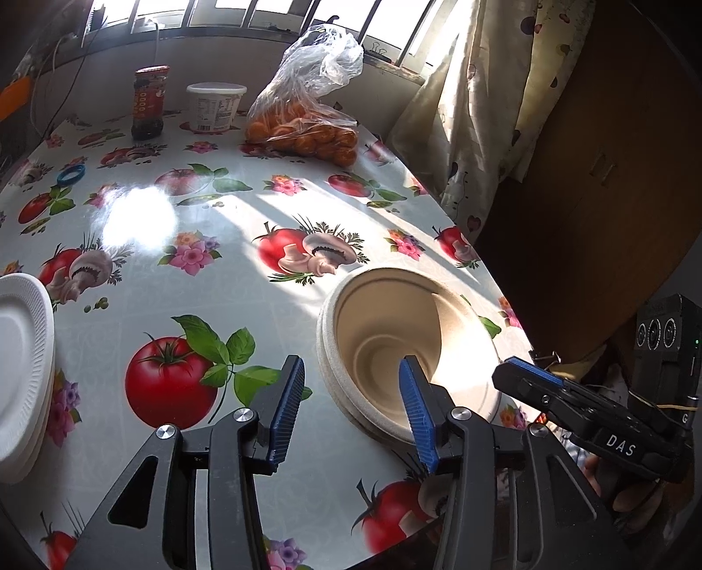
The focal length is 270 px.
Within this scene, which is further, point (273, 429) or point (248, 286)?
point (248, 286)

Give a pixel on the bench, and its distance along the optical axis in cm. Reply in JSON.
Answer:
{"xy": [228, 272], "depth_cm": 21.7}

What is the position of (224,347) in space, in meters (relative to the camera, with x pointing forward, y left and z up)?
(0.175, 0.088, -0.037)

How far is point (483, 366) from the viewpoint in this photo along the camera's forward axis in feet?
0.57

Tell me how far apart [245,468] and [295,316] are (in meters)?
0.16

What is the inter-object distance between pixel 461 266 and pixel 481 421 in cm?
31.2

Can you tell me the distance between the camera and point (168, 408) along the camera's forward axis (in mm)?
132

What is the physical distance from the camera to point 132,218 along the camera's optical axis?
8.26 inches

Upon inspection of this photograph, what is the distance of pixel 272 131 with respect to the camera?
376mm

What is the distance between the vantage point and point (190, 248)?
0.22 m

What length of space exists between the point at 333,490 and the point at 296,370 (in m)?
0.10

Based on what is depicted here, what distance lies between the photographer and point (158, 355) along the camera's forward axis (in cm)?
15.0

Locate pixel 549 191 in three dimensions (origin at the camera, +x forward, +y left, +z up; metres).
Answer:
(0.707, -0.710, 0.365)

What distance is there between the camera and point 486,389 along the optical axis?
0.16 metres

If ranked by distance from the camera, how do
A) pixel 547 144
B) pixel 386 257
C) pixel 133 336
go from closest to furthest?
pixel 133 336
pixel 386 257
pixel 547 144

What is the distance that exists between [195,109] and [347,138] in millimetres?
286

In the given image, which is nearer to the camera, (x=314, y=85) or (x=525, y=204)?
(x=314, y=85)

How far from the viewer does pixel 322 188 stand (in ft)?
1.17
